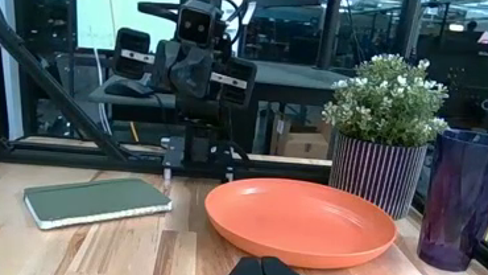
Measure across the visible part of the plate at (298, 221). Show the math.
Actual span ≈ 24.4 cm
Edge pixels: (206, 209), (393, 238)
Span in the image = √((393 − 206)² + (238 − 209)²) = 189 px
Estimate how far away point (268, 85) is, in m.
1.13
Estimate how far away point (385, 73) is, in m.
0.60
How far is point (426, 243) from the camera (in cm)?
53.8
